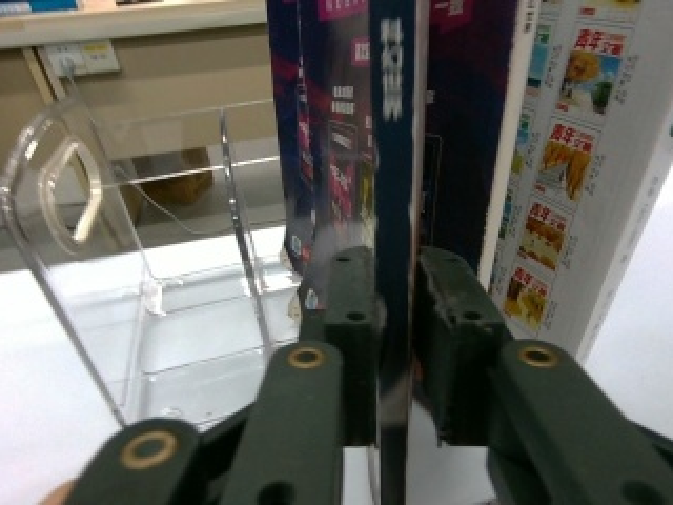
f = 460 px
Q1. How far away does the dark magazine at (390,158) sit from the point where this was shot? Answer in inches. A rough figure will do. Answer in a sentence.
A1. It's roughly 3 inches from the lens.

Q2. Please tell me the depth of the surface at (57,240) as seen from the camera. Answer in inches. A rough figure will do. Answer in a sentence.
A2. The depth is 8 inches.

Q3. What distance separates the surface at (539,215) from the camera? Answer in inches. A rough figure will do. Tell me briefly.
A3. About 8 inches from the camera.

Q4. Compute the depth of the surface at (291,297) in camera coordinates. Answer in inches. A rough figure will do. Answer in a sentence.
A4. It's 13 inches away.

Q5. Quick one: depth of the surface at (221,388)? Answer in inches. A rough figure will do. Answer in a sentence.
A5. It's 10 inches away.

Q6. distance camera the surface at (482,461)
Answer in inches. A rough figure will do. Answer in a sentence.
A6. It's roughly 8 inches from the lens.

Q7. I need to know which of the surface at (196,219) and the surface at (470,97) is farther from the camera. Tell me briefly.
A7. Looks like the surface at (196,219).

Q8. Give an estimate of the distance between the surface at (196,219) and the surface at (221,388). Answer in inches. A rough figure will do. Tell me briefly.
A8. approx 64 inches

